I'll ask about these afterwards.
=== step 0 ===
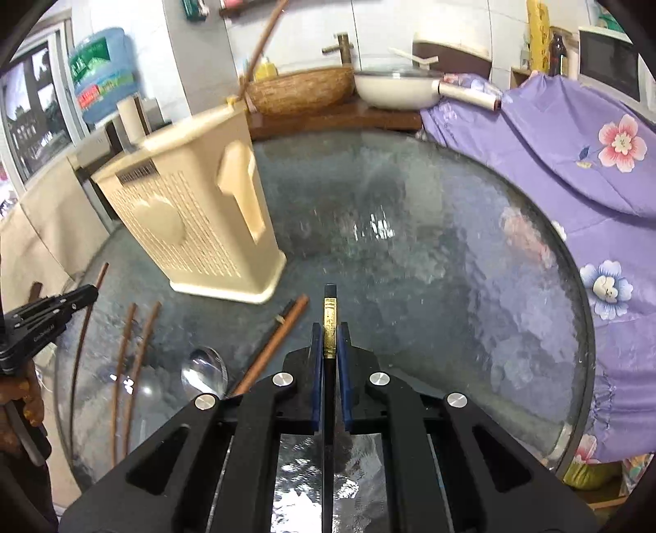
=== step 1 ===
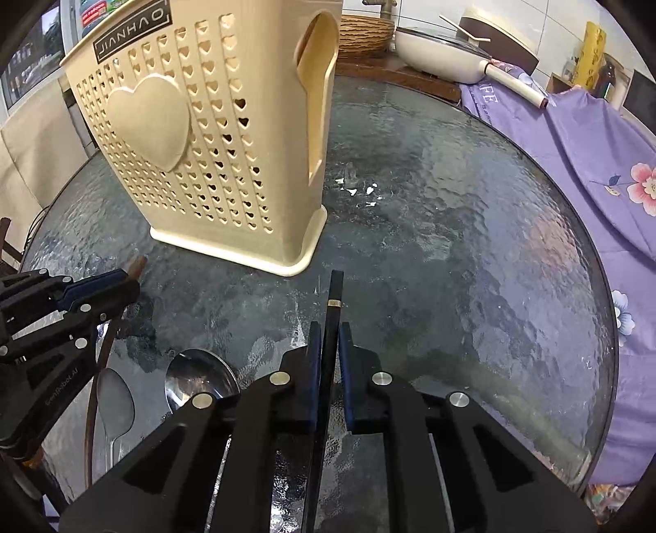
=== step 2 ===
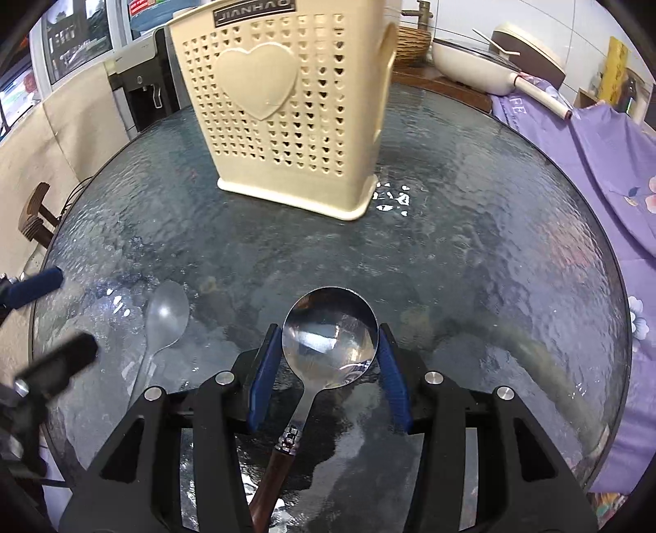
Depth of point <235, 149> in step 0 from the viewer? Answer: 5.9 inches
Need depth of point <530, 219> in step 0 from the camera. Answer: 10.0 inches
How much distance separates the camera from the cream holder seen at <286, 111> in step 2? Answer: 4.9 inches
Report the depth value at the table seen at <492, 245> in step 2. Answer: 6.7 inches
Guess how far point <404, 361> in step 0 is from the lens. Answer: 6.7 inches
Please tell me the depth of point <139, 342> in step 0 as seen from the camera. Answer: 8.2 inches
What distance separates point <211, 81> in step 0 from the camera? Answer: 30.8 inches
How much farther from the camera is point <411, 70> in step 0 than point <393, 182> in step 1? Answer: 13.3 inches
